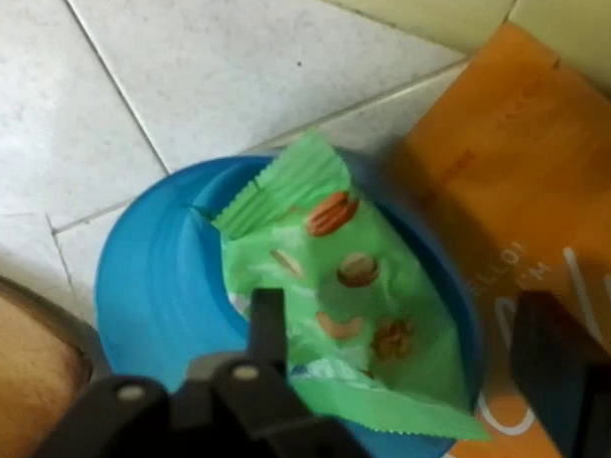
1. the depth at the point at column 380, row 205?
about 188 mm
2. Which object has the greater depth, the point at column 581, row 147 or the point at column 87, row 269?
the point at column 87, row 269
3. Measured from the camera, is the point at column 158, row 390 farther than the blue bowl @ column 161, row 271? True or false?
false
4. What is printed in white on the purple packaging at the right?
The packaging is orange, not purple; it reads "Hello! I'm".
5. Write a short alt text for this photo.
A green packet with pictures of nuts sits in a blue bowl on a tiled surface, beside an orange package.
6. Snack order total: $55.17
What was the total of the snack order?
The snack order total was $55.17.
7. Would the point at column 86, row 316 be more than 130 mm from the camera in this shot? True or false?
true
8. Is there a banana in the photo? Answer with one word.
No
